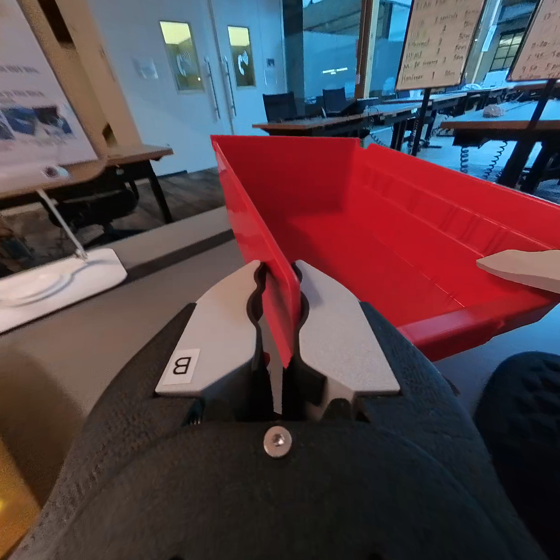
Operator: How far does point [89, 85] lie from the point of view of this shot?
[1] 806.9 cm
[2] 457.5 cm
Robot: [2] 457.5 cm
Operator: Work out how far point [148, 556] is from the camera's viewpoint.
[1] 2.0 cm
[2] 3.6 cm
Robot: [2] 3.6 cm
Operator: depth from camera for point [77, 284]
[1] 71.0 cm
[2] 36.8 cm
Robot: [2] 36.8 cm
Operator: How far off is point [181, 222] from whoever took this picture?
[1] 33.4 cm
[2] 55.6 cm
Robot: [2] 55.6 cm
Operator: Compute the depth of point [491, 149] in camera coordinates.
[1] 660.0 cm
[2] 352.6 cm
Robot: [2] 352.6 cm
Operator: I need to know: is point [33, 100] over 60 cm from the camera?
[1] Yes
[2] No
Robot: [2] No
Operator: In this picture, how far from the camera is point [363, 255]?
[1] 13.7 cm
[2] 40.3 cm
[3] 19.6 cm
[4] 28.1 cm
Robot: [4] 28.1 cm
